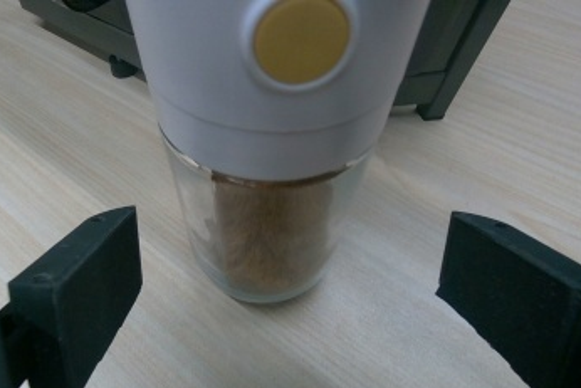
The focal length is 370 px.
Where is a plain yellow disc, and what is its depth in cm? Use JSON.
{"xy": [301, 39], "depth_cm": 3.8}
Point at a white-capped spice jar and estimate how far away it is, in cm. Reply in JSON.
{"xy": [271, 168], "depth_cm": 5.2}
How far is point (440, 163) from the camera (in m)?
0.122
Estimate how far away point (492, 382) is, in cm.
8.1
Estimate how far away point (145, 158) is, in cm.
12.4
